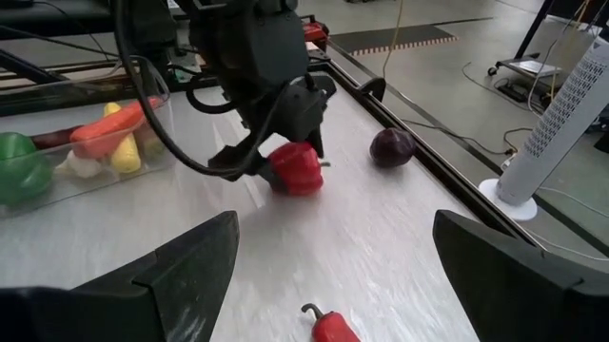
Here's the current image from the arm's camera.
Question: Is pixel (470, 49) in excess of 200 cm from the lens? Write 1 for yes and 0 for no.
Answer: 1

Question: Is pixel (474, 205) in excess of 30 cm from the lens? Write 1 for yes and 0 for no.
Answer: 1

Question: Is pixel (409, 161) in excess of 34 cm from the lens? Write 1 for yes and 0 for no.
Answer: 1

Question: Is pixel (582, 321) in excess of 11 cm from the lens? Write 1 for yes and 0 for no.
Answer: 0

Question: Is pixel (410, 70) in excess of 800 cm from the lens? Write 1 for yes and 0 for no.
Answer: 0

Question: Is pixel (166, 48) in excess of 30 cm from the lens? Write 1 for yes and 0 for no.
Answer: 1

